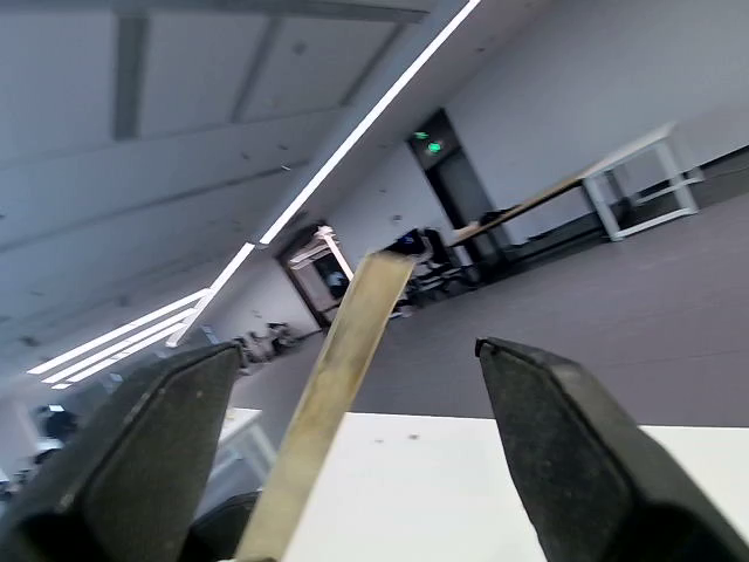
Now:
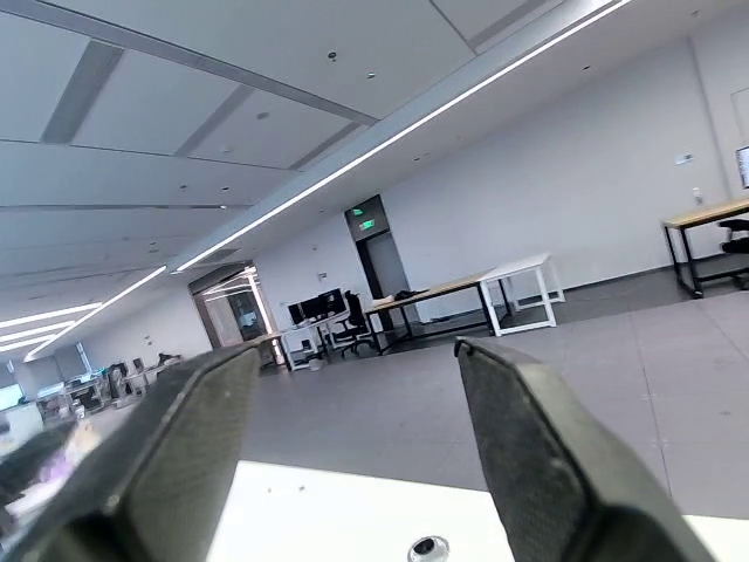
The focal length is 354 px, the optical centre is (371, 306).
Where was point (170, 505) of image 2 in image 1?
on the gripper
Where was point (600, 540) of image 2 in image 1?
on the gripper
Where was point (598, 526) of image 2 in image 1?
on the gripper
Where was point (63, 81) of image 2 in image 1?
[107, 73]
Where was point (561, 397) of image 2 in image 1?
on the gripper
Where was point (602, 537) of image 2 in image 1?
on the gripper
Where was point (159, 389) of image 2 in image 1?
on the gripper
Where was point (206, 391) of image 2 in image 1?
on the gripper
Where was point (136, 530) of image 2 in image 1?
on the gripper
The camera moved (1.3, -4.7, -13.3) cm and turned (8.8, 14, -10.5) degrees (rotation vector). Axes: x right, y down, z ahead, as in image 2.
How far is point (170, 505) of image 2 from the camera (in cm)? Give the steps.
Match in image 1: it moves with the camera, so can't triangulate
Depth by eye ≈ 6.0 cm
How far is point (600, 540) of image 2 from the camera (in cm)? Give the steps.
Match in image 1: it moves with the camera, so can't triangulate
Depth by eye ≈ 5.2 cm
